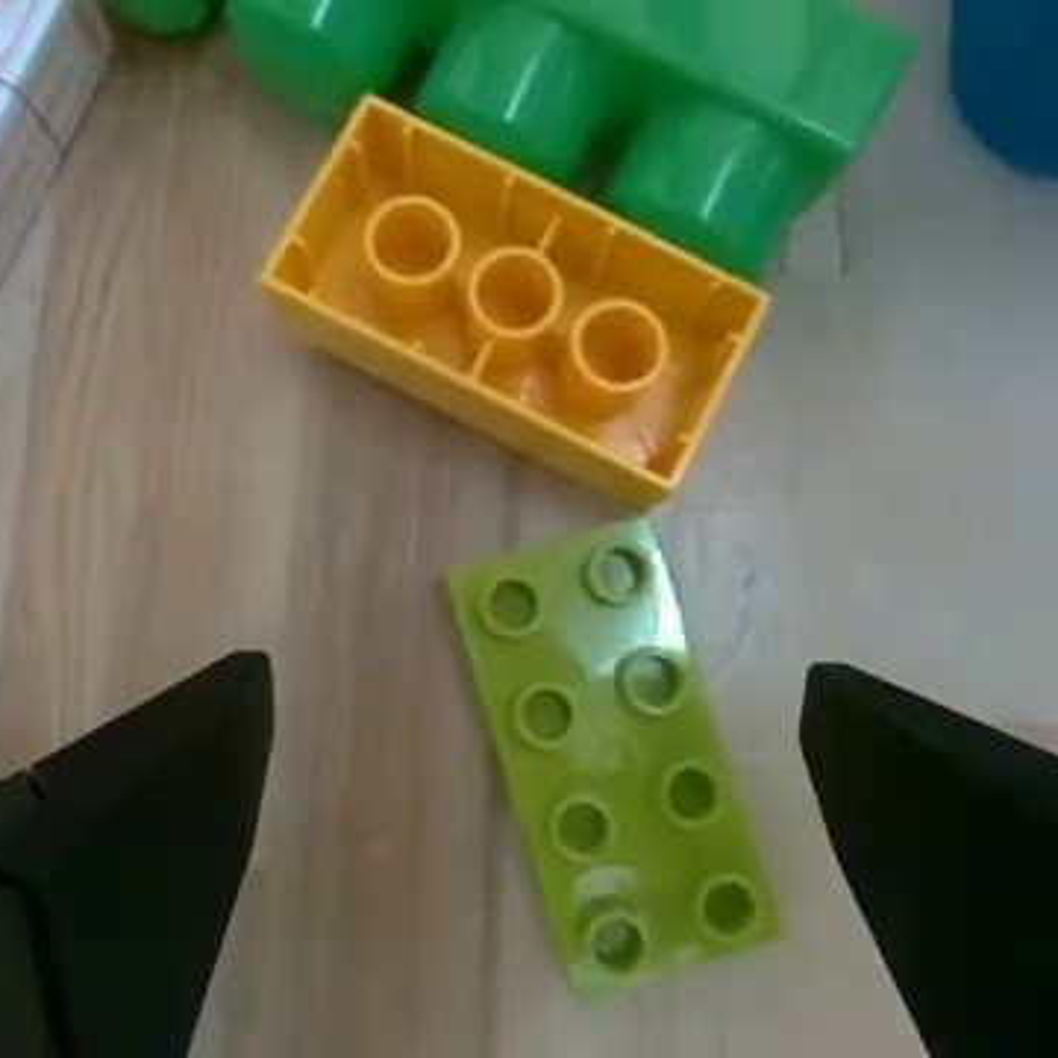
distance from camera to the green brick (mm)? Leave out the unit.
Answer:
139
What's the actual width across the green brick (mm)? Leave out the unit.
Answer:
31
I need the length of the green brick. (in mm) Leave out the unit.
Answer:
62
